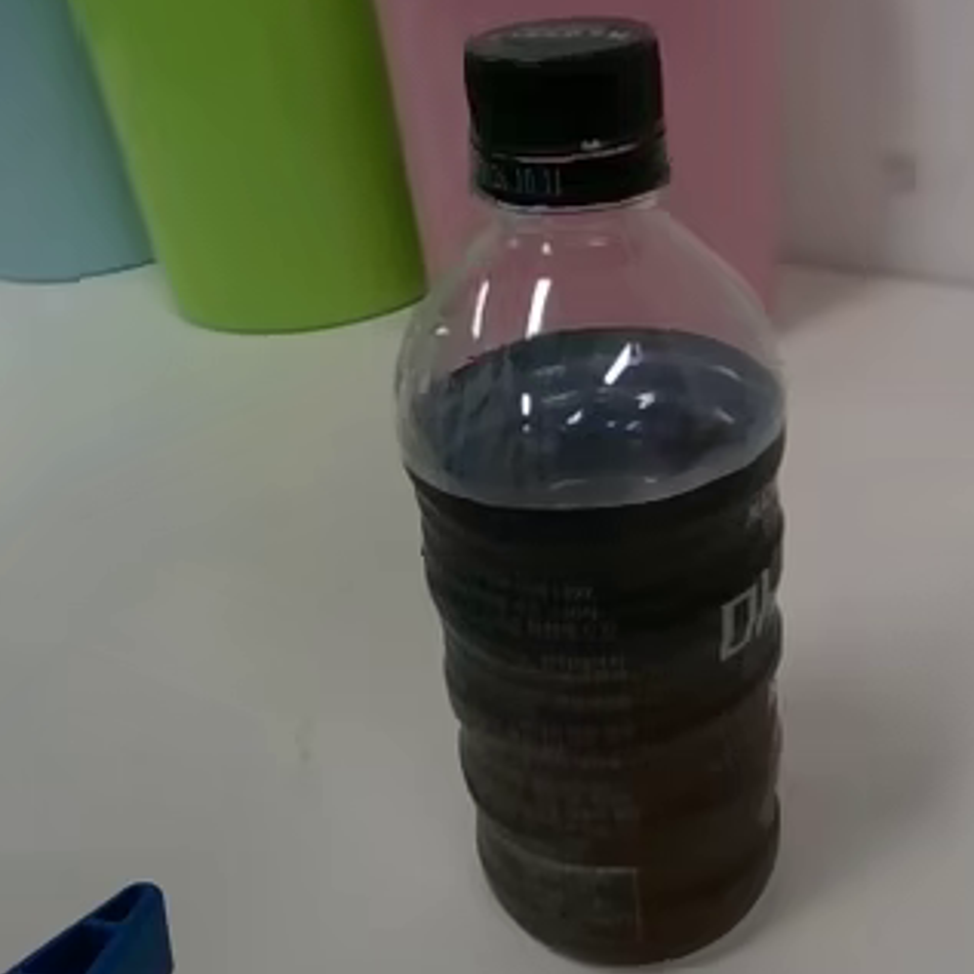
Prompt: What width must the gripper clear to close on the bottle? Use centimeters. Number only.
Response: 6.2

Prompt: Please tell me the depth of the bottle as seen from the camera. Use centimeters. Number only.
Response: 19.2

